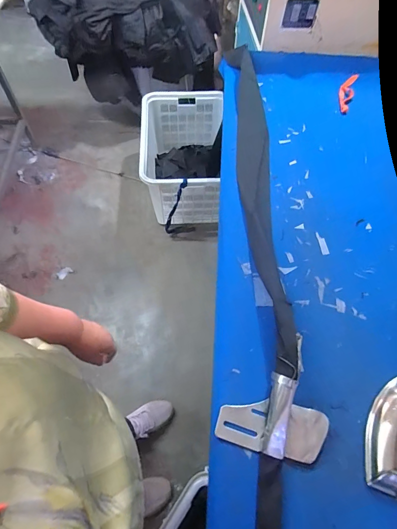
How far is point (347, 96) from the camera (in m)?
1.00
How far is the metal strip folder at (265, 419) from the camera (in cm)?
49.7
